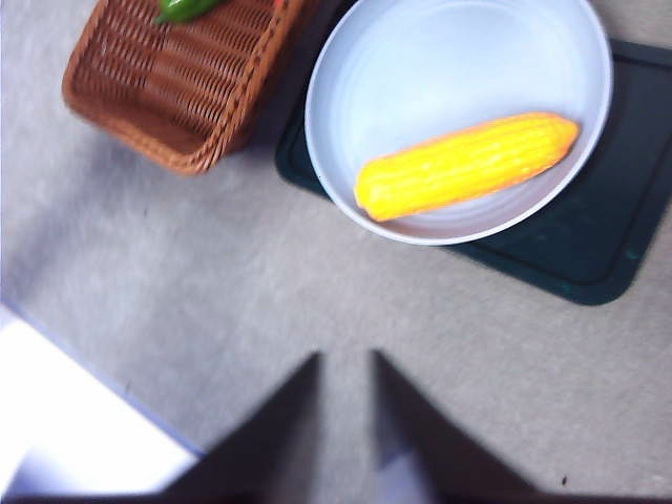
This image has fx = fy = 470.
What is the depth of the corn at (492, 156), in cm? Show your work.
Physical size ≈ 14.3 cm
Endpoints: (356, 198), (577, 130)
Size in pixels = √((577 - 356)² + (198 - 130)²) = 231 px
Distance = focal length × physical size / size in pixels = 470 × 14.3 / 231 = 29.1 cm
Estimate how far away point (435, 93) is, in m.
0.347
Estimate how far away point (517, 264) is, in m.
0.307
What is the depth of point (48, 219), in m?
0.485
